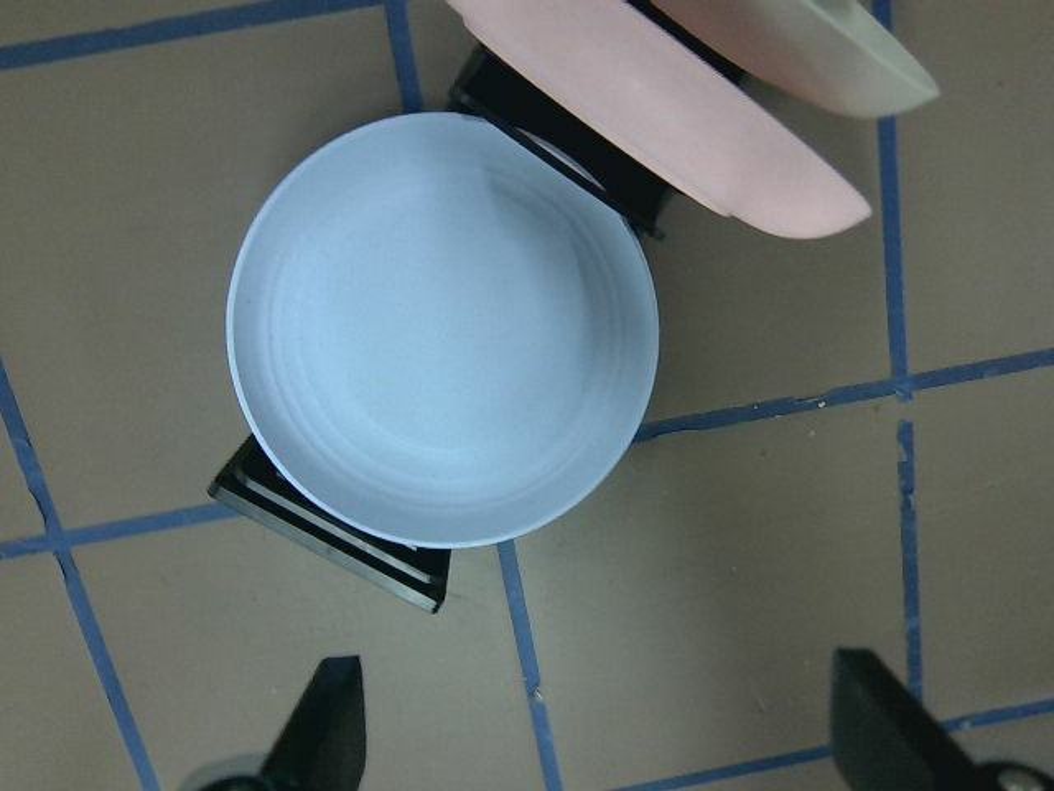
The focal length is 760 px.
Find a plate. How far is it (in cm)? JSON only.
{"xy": [445, 317], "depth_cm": 39.5}
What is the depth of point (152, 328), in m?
0.40
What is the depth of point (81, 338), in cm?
39.3
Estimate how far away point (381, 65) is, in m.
0.37
